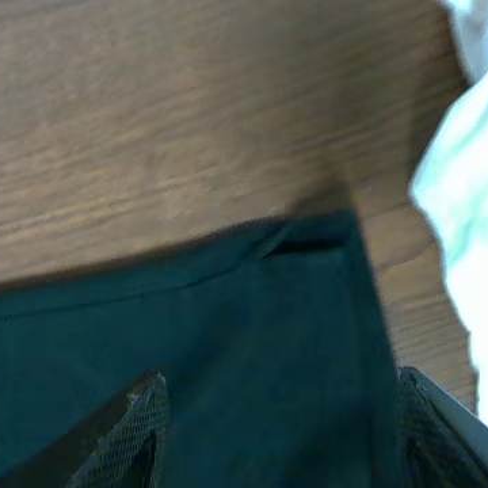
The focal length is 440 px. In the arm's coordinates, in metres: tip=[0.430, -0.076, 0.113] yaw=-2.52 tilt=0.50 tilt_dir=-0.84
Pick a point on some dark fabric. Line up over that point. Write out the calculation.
Dark fabric: pixel (247, 313)
Going straight down, the gripper lands at: (297, 329)
Error right in the picture ≈ -0.025 m
Error up in the picture ≈ 0.008 m
Picture right, in the arm's axes = (cos(yaw), sin(yaw)) = (cos(-2.52), sin(-2.52)) = (-0.813, -0.582)
Picture up, in the arm's axes = (-sin(yaw), cos(yaw)) = (0.582, -0.813)
Move = error right × picture right + error up × picture up = -0.025 × (-0.813, -0.582) + 0.008 × (0.582, -0.813) = (0.025, 0.008) m
Goal = tip + move = (0.430, -0.076) + (0.025, 0.008) = (0.455, -0.068) m
Length of the move = √(0.025² + 0.008²) = 0.026 m
Lined up before moving (within 0.02 m)? 0.026 ≥ 0.02, so no
